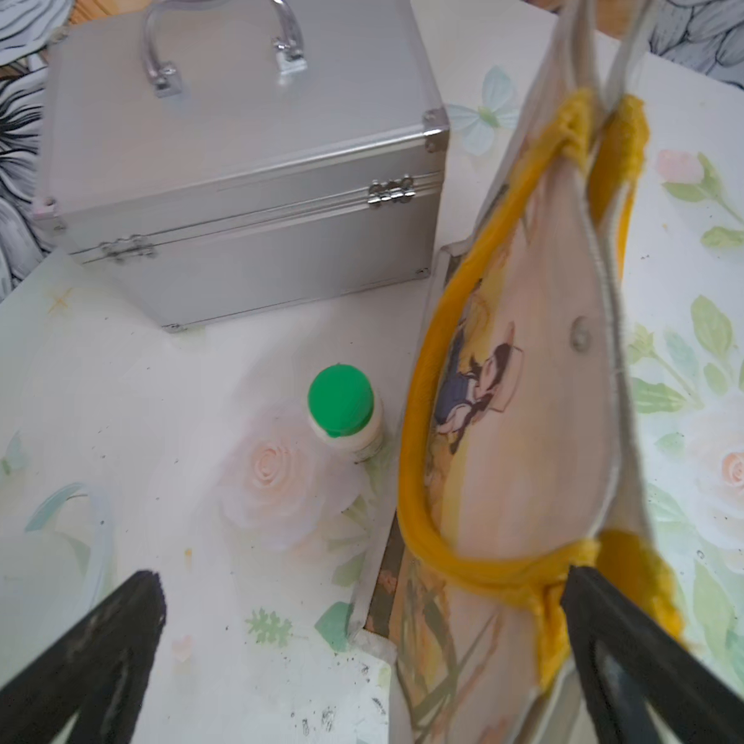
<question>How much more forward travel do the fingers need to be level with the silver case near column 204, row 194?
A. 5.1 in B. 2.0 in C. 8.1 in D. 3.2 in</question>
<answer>C. 8.1 in</answer>
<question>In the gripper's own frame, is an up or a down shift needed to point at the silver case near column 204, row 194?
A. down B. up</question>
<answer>B. up</answer>
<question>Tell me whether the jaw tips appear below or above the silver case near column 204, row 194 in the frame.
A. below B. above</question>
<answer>A. below</answer>
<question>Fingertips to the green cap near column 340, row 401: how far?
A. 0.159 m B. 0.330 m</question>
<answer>A. 0.159 m</answer>
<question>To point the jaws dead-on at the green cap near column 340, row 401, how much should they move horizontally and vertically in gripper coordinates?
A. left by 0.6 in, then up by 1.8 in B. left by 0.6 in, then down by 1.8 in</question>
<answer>B. left by 0.6 in, then down by 1.8 in</answer>
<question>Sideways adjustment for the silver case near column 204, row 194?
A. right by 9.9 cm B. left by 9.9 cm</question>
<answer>B. left by 9.9 cm</answer>
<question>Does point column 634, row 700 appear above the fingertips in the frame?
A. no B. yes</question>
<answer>A. no</answer>
